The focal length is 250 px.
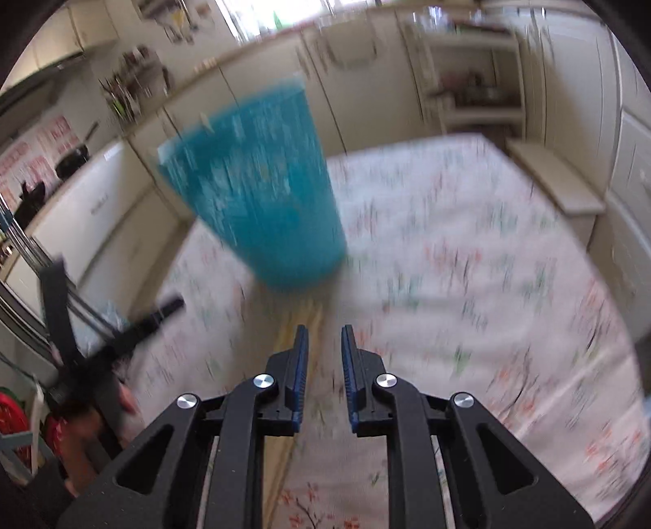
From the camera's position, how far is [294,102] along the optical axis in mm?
128

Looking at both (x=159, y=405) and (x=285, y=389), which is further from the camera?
(x=159, y=405)

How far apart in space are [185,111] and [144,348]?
1.150 meters

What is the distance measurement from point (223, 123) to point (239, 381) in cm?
18.8

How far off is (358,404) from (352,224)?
0.218m

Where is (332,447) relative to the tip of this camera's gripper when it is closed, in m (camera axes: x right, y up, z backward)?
(0.003, -0.075, -0.003)

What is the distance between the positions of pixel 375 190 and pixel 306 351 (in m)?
0.241

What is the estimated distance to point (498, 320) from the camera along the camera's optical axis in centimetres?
14.6

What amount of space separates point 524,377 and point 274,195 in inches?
8.03

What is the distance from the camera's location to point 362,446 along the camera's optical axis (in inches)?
5.01

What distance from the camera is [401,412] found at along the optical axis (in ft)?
0.198

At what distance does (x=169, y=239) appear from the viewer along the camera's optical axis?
4.360 feet

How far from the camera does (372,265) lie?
0.221 metres

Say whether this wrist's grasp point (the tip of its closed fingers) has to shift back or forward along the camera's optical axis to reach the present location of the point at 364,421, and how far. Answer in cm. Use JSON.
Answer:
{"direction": "back", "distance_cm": 6.7}

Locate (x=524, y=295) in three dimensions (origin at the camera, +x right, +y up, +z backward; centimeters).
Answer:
(15.3, -1.7, -14.7)

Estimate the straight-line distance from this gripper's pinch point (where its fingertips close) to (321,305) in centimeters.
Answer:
8.3

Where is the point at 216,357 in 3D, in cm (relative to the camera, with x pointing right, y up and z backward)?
(-10.3, -7.9, -21.0)

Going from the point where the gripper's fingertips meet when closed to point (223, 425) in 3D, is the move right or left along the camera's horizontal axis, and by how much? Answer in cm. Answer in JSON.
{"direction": "left", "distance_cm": 3.0}

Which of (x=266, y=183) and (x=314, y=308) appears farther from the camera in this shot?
(x=314, y=308)

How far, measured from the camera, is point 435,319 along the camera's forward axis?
16.8cm

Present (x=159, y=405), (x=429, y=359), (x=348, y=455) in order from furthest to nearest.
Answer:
(x=159, y=405) > (x=429, y=359) > (x=348, y=455)

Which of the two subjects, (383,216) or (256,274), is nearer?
(256,274)

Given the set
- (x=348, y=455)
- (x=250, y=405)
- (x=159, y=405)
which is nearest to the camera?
(x=250, y=405)

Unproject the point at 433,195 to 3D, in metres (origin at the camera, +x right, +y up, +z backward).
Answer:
(0.120, 0.085, -0.250)

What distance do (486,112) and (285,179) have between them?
845 millimetres

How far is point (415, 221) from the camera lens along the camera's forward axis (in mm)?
237

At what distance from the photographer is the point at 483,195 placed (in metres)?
0.224
